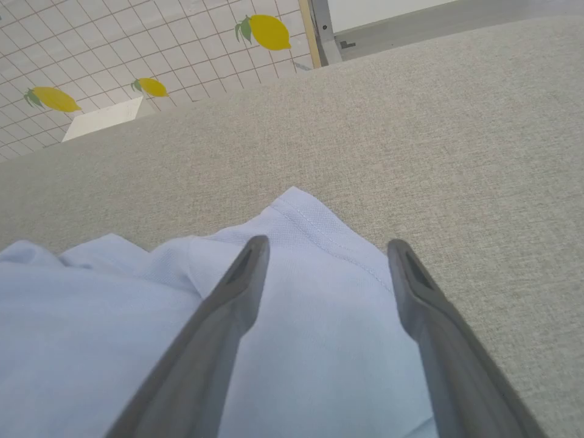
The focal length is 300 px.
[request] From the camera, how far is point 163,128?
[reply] 0.302 meters from the camera.
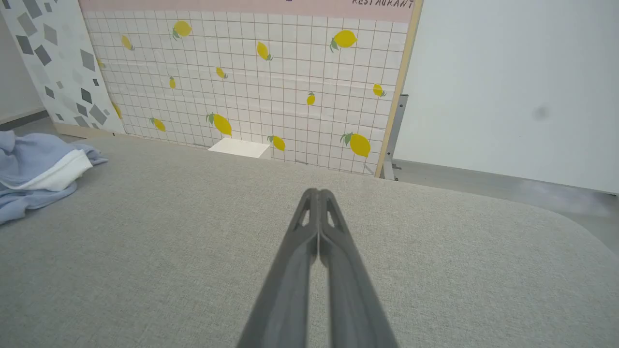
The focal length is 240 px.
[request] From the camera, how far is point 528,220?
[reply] 0.376 meters from the camera.
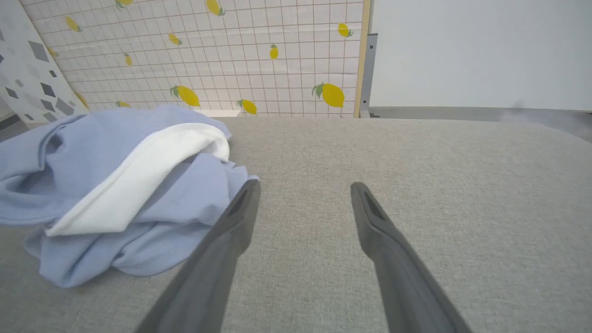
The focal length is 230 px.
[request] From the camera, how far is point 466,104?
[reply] 0.961 meters from the camera.
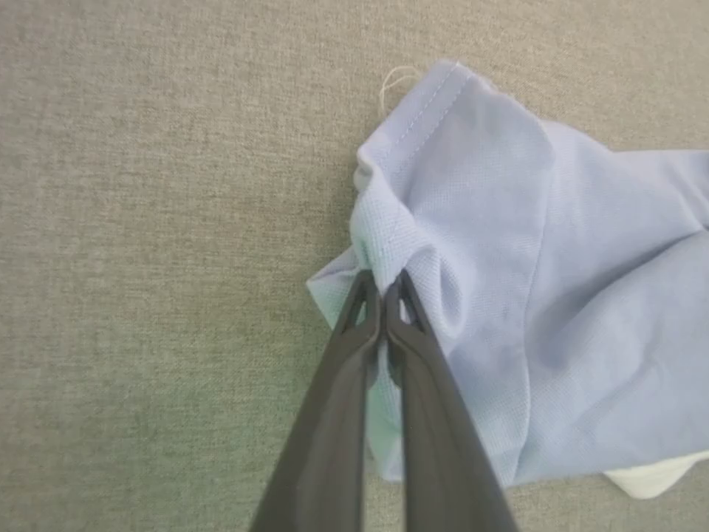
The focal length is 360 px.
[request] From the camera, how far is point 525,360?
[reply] 0.116 meters from the camera.
